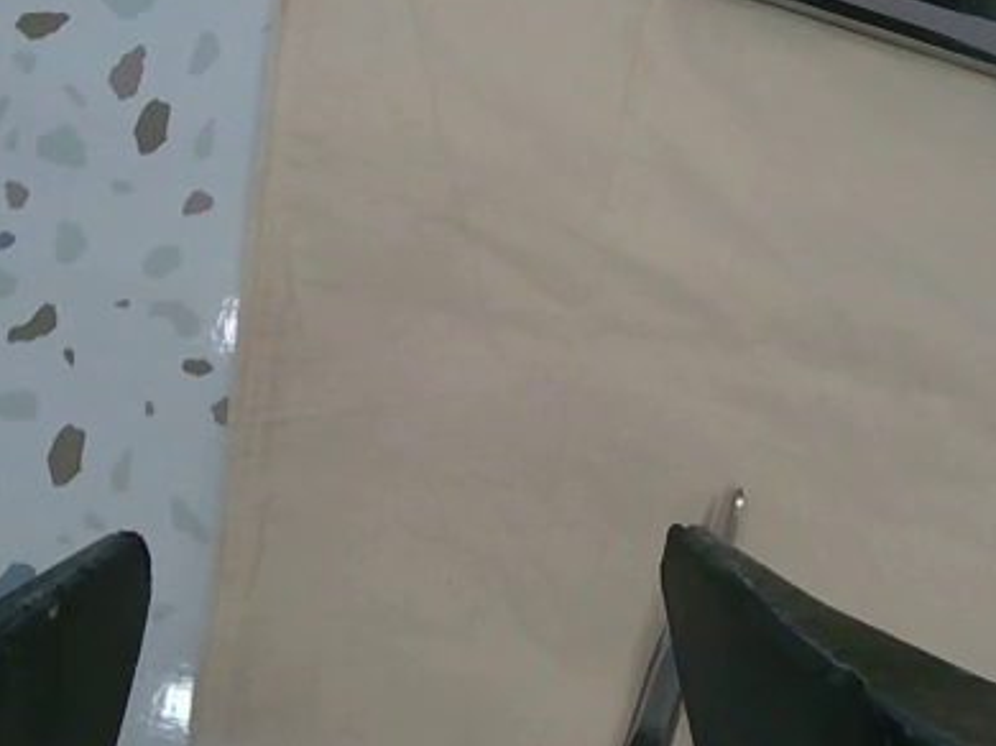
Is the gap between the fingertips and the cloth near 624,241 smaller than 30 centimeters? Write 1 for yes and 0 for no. 1
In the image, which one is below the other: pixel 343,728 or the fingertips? pixel 343,728
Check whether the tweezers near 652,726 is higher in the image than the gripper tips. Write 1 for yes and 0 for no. 0
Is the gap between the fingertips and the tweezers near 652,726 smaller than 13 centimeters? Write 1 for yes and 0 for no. 0
